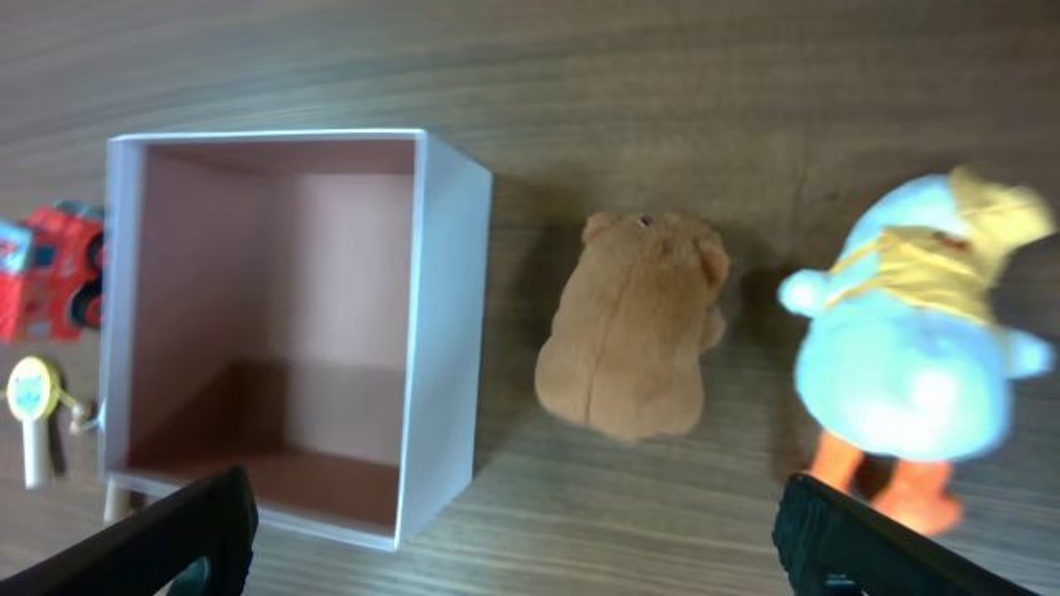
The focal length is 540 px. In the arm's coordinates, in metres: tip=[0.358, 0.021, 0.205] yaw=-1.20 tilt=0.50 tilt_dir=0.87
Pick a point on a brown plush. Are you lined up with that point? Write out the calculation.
Brown plush: at (638, 322)
Where the gripper would land: (607, 382)
Offset right in the picture ~ 0.013 m
Offset up in the picture ~ 0.026 m
Picture right, in the arm's axes = (cos(yaw), sin(yaw)) = (cos(-1.20), sin(-1.20)) = (0.362, -0.932)
Picture up, in the arm's axes = (-sin(yaw), cos(yaw)) = (0.932, 0.362)
Move = offset right * picture right + offset up * picture up = 0.013 * (0.362, -0.932) + 0.026 * (0.932, 0.362) = (0.029, -0.003) m
New position = tip + move = (0.358, 0.021) + (0.029, -0.003) = (0.387, 0.018) m
Distance to move = sqrt(0.029**2 + (-0.003)**2) = 0.029 m
Lined up (within 0.02 m)? 0.029 >= 0.02, so no
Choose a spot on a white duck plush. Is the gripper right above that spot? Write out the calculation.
White duck plush: at (911, 358)
Where the gripper would land: (607, 382)
Offset right in the picture ~ 0.113 m
Offset up in the picture ~ 0.014 m
Picture right, in the arm's axes = (cos(yaw), sin(yaw)) = (cos(-1.20), sin(-1.20)) = (0.362, -0.932)
Picture up, in the arm's axes = (-sin(yaw), cos(yaw)) = (0.932, 0.362)
Move = offset right * picture right + offset up * picture up = 0.113 * (0.362, -0.932) + 0.014 * (0.932, 0.362) = (0.054, -0.100) m
New position = tip + move = (0.358, 0.021) + (0.054, -0.100) = (0.412, -0.079) m
Distance to move = sqrt(0.054**2 + (-0.100)**2) = 0.114 m
Lined up (within 0.02 m)? 0.114 >= 0.02, so no
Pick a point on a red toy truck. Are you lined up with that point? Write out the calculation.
Red toy truck: at (50, 245)
Where the gripper would land: (607, 382)
Offset right in the picture ~ -0.377 m
Offset up in the picture ~ 0.067 m
Picture right, in the arm's axes = (cos(yaw), sin(yaw)) = (cos(-1.20), sin(-1.20)) = (0.362, -0.932)
Picture up, in the arm's axes = (-sin(yaw), cos(yaw)) = (0.932, 0.362)
Move = offset right * picture right + offset up * picture up = -0.377 * (0.362, -0.932) + 0.067 * (0.932, 0.362) = (-0.074, 0.376) m
New position = tip + move = (0.358, 0.021) + (-0.074, 0.376) = (0.284, 0.397) m
Distance to move = sqrt((-0.074)**2 + 0.376**2) = 0.383 m
Lined up (within 0.02 m)? 0.383 >= 0.02, so no
